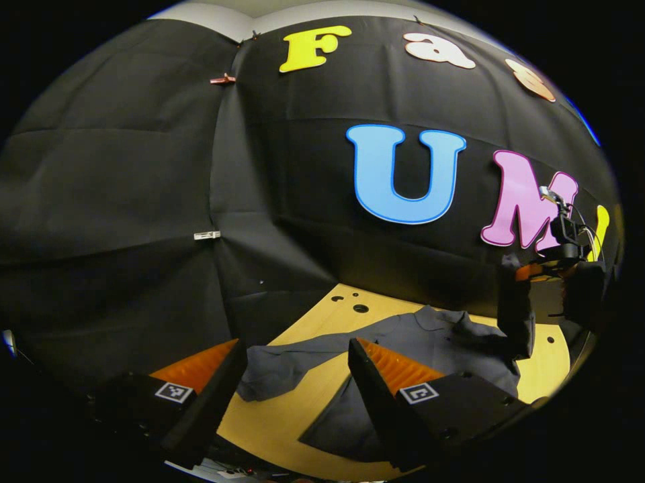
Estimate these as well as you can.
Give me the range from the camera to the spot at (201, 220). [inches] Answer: 24.1 inches
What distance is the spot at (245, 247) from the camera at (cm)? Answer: 71.5 centimetres
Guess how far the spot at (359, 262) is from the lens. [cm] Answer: 72.6 centimetres
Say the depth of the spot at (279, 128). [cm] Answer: 63.7 centimetres
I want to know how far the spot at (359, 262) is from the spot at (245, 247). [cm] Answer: 40.1 centimetres
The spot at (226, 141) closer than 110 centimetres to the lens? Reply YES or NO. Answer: YES
